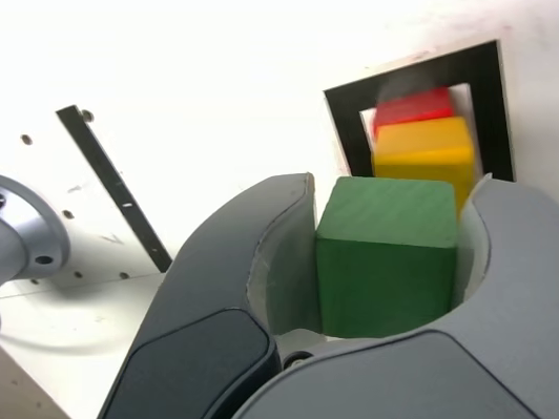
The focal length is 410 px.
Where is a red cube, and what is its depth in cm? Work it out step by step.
Position in the image: (413, 106)
Opposite edges: (373, 120), (451, 100)
Span in the image = √((451 - 373)² + (120 - 100)²) = 81 px
Real span ≈ 4.1 cm
Depth = focal length · real span / span in the image = 410 · 4.1 / 81 = 20.8 cm
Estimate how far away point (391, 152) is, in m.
0.181
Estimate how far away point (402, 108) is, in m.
0.221
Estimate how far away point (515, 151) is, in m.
0.239
